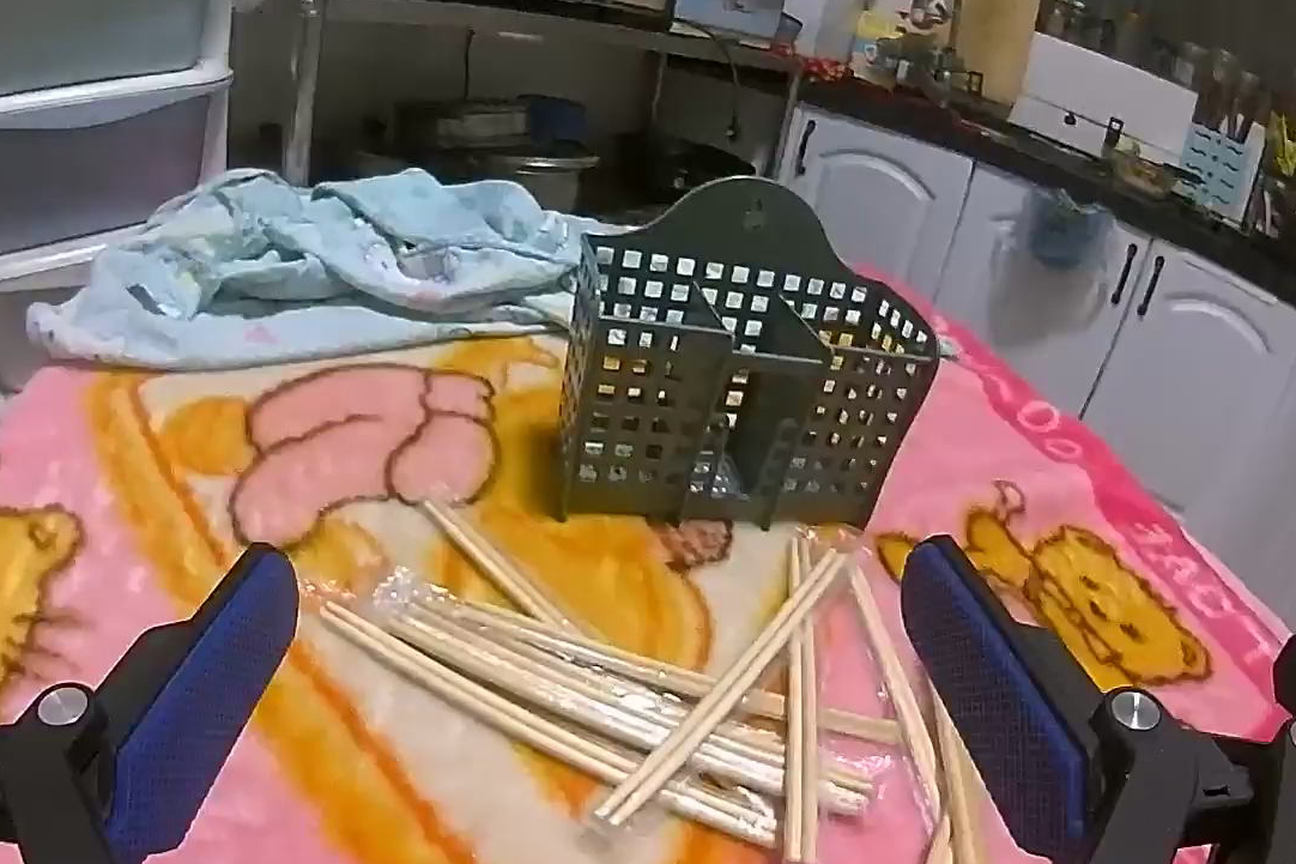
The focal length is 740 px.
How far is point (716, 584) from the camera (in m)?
0.328
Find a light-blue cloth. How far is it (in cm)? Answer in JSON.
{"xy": [252, 270], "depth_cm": 44.5}
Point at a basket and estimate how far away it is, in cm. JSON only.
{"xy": [704, 416], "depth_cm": 33.7}
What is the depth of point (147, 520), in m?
0.287
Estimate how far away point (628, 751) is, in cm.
23.6
